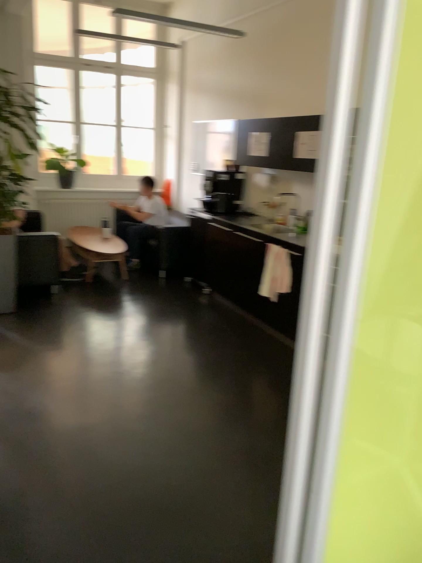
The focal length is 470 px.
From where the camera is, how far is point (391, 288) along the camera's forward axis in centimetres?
112

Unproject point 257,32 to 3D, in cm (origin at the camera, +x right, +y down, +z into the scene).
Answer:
(47, -241, 466)

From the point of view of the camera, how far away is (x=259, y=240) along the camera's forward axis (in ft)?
13.8

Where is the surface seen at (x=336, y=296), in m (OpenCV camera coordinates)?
(0.29, 0.05, 1.09)

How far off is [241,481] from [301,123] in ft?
10.1

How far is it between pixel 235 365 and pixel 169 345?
0.61 metres

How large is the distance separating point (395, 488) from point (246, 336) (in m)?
2.70

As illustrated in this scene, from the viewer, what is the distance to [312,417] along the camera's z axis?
3.90ft

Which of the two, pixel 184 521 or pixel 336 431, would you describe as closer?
pixel 336 431

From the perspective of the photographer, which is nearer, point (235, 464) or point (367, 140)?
point (367, 140)

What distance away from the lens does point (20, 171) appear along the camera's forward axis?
4.02 m

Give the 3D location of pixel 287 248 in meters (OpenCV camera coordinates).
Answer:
(0.66, -0.23, 3.96)

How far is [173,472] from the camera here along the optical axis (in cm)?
235

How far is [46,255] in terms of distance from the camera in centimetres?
478

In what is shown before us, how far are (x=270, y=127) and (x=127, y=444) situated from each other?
3104 millimetres

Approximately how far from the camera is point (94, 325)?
416 centimetres

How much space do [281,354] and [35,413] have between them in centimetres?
189

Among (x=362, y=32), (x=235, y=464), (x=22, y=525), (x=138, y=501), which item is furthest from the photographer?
(x=235, y=464)

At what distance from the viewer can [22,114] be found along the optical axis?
3.96m

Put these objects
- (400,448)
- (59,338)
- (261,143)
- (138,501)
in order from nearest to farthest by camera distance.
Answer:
(400,448) → (138,501) → (59,338) → (261,143)

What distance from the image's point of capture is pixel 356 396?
1.20m

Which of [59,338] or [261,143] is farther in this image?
[261,143]

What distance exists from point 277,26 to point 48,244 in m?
3.08
